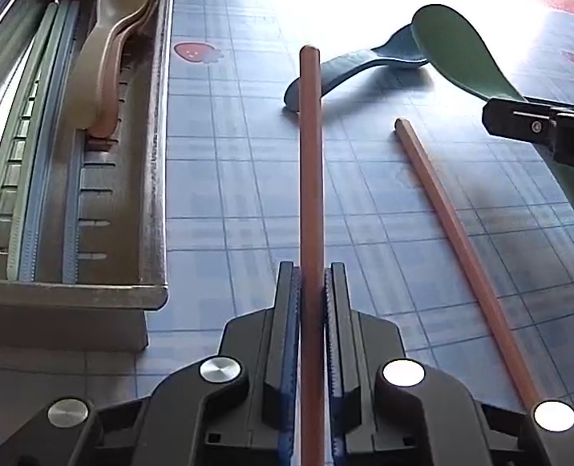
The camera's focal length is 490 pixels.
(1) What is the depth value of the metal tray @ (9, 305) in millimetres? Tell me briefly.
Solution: Roughly 112 mm.
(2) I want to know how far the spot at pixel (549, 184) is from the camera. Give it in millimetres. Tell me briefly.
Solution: Close to 248 mm.
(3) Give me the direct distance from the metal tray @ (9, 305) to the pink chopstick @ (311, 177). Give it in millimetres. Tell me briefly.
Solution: Around 92 mm.
